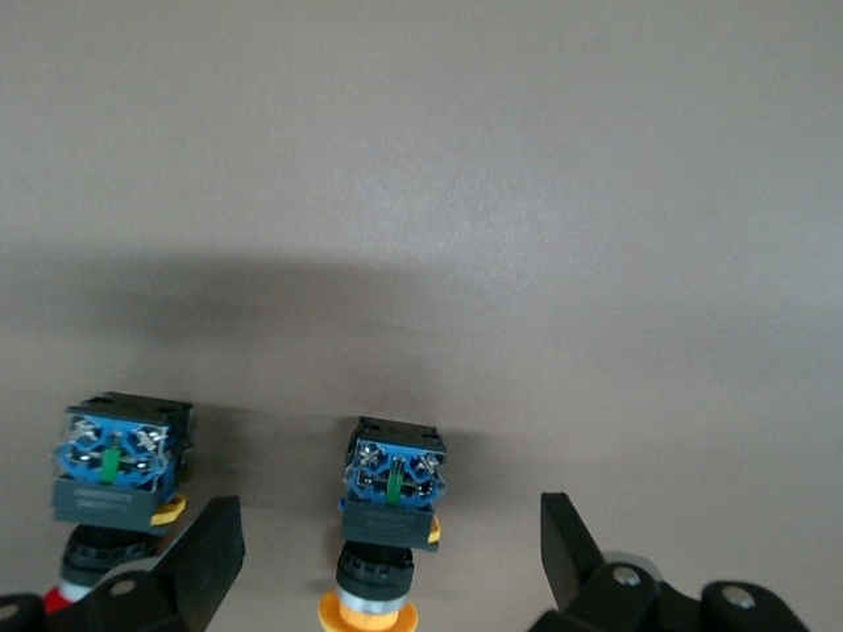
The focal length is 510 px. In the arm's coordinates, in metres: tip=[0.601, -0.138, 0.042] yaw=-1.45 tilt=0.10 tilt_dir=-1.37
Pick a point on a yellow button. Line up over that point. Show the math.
Yellow button: at (389, 507)
Where the gripper would land: (388, 477)
Error right in the picture ~ 0.001 m
Error up in the picture ~ -0.011 m
Picture right, in the arm's axes = (cos(yaw), sin(yaw)) = (cos(-1.45), sin(-1.45)) = (0.121, -0.993)
Picture up, in the arm's axes = (-sin(yaw), cos(yaw)) = (0.993, 0.121)
Move = error right * picture right + error up * picture up = 0.001 * (0.121, -0.993) + (-0.011) * (0.993, 0.121) = (-0.011, -0.002) m
Goal = tip + move = (0.601, -0.138) + (-0.011, -0.002) = (0.590, -0.140) m
Distance to move = sqrt((-0.011)**2 + (-0.002)**2) = 0.011 m
Lined up already (within 0.02 m)? 0.011 < 0.02, so yes
